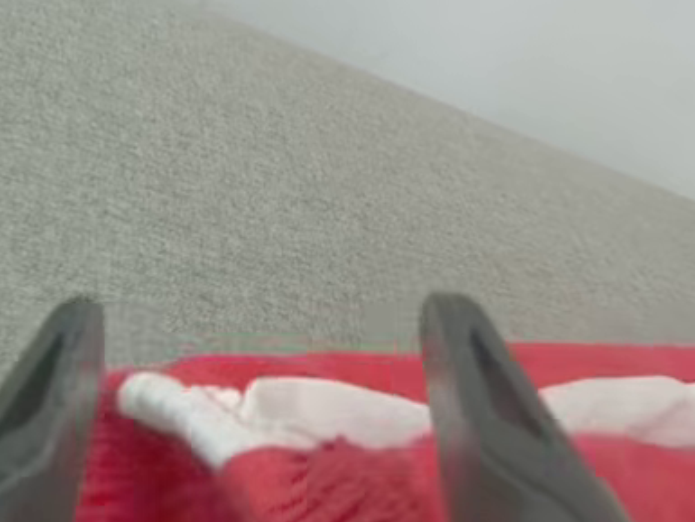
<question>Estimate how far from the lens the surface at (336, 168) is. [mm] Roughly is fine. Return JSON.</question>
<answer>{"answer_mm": 264}</answer>
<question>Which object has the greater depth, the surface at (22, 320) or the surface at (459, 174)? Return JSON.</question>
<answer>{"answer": "surface at (459, 174)"}</answer>
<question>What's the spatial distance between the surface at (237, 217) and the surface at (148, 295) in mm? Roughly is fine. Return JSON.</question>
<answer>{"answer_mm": 43}</answer>
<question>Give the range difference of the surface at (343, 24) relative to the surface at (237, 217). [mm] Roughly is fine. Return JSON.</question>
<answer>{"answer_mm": 267}</answer>
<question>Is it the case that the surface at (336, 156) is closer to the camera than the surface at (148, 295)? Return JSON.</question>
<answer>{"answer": false}</answer>
